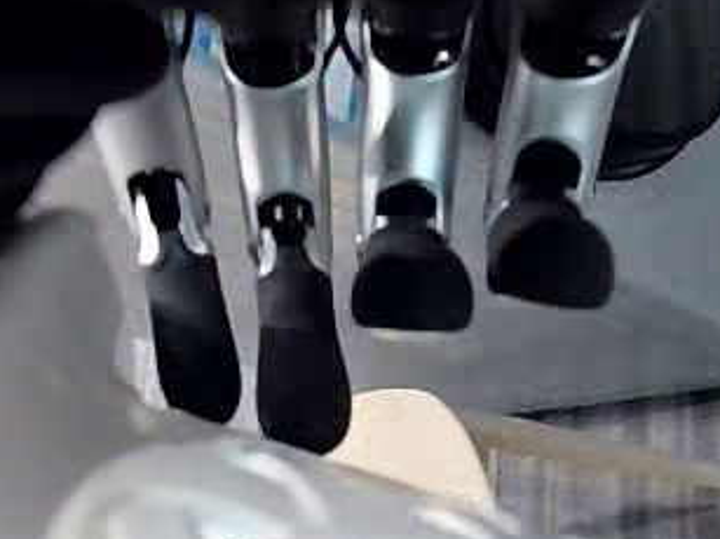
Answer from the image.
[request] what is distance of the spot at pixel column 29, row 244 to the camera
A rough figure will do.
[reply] 9 cm
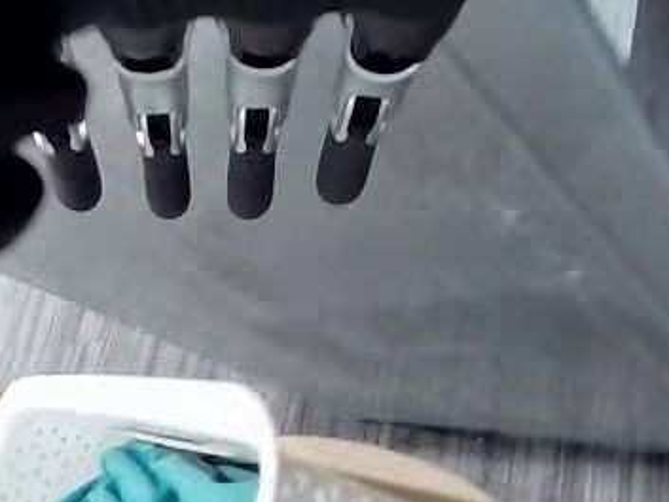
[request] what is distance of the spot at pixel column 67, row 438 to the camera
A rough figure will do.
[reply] 42 cm
